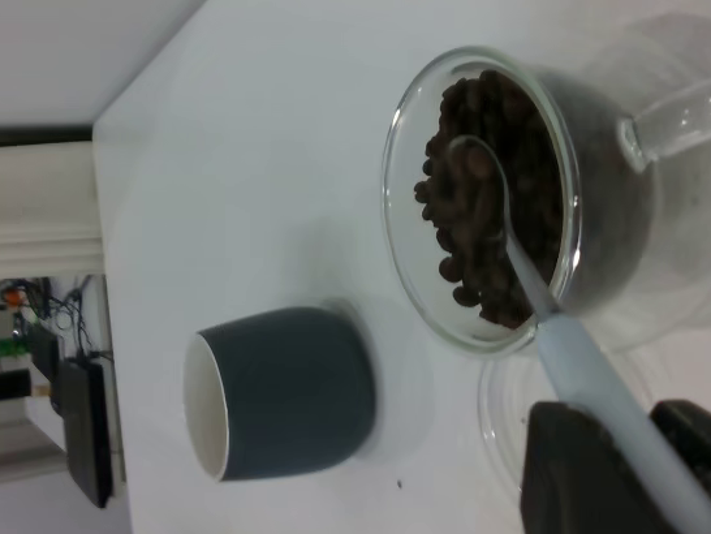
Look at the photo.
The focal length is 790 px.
Input: How wide does the hand have to open to take the grey cup seen at (283, 393)?
Output: 11 cm
Input: In this picture, how far from the camera is the grey cup seen at (283, 393)?
Output: 40 cm
